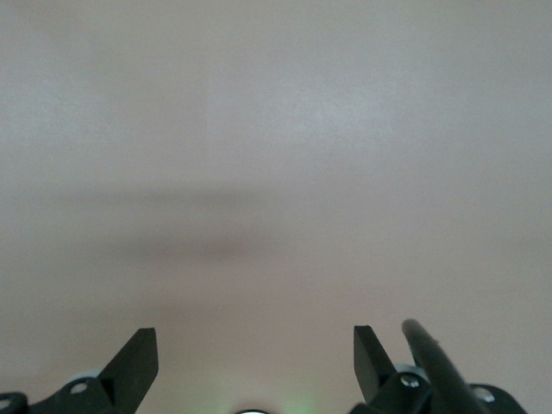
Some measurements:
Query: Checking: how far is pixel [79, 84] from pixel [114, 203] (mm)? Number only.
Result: 214
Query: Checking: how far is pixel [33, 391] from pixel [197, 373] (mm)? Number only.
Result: 331
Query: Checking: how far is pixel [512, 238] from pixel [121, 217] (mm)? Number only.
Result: 746
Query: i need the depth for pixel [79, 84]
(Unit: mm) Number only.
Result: 579
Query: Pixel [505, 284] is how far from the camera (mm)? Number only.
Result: 653
